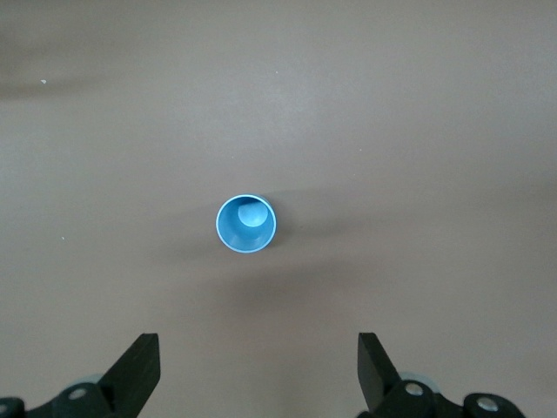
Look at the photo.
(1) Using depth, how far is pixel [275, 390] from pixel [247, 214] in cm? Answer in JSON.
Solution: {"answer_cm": 33.3}
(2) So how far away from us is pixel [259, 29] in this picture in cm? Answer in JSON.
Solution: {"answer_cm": 50.5}
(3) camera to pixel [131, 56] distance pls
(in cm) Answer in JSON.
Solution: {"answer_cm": 51.1}
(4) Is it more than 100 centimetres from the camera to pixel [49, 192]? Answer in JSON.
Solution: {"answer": false}
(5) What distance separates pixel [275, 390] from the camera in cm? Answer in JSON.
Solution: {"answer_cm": 61.5}
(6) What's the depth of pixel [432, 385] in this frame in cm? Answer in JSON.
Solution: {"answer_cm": 61.4}
